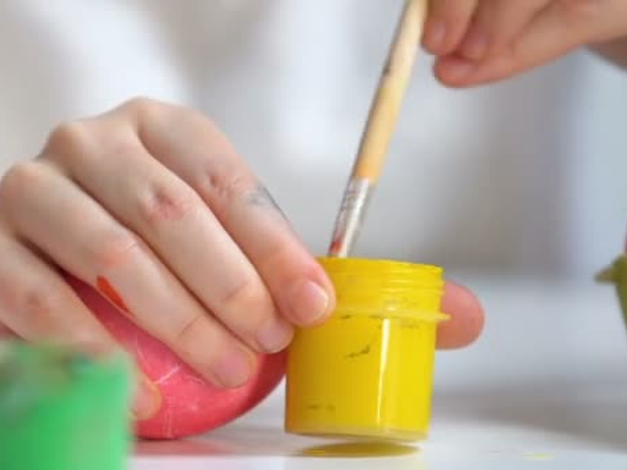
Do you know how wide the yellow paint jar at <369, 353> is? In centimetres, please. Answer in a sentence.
Edge to edge, the yellow paint jar at <369, 353> spans 3.1 centimetres.
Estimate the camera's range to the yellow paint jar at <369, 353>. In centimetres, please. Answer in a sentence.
Looking through the camera, the yellow paint jar at <369, 353> is about 41.4 centimetres away.
